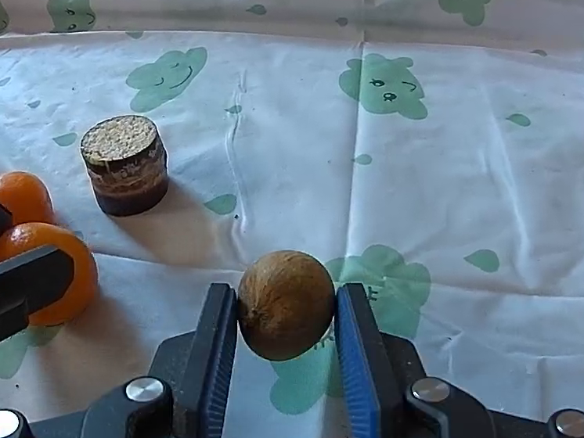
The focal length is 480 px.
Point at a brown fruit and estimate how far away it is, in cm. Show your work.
Location: (286, 292)
Endpoints: (285, 250), (288, 359)
Size in the image = √((288 − 285)² + (359 − 250)²) = 109 px
Actual size ≈ 2.8 cm
Depth = focal length × actual size ÷ size in the image = 480 × 2.8 ÷ 109 = 12.3 cm
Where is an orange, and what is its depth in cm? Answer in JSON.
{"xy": [77, 289], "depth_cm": 14.3}
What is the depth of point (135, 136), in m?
0.185
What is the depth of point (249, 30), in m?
0.305
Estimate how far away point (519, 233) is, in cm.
17.1
